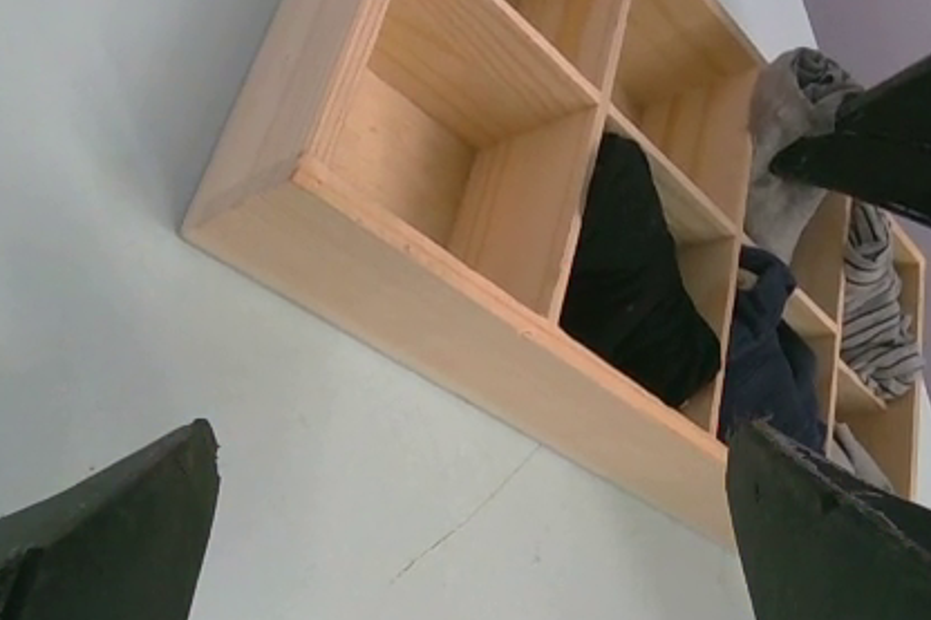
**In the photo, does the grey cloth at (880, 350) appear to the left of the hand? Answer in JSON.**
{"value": false}

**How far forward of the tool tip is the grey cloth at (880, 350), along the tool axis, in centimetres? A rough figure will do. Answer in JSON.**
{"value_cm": 15}

